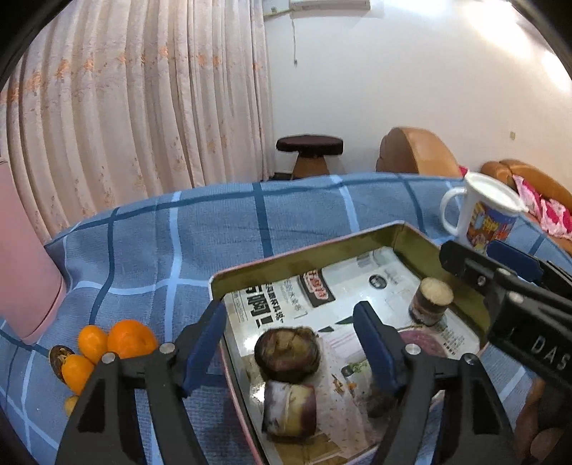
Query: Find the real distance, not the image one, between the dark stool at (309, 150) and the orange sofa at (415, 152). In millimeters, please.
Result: 1026 mm
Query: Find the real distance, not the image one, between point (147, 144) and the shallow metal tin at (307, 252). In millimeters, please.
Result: 1196 mm
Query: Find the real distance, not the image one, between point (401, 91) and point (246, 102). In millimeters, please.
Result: 1548 mm
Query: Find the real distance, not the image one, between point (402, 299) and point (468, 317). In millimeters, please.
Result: 74 mm
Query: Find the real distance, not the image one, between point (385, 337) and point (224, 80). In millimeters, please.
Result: 1920 mm
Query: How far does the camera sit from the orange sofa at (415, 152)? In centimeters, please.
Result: 95.6 cm
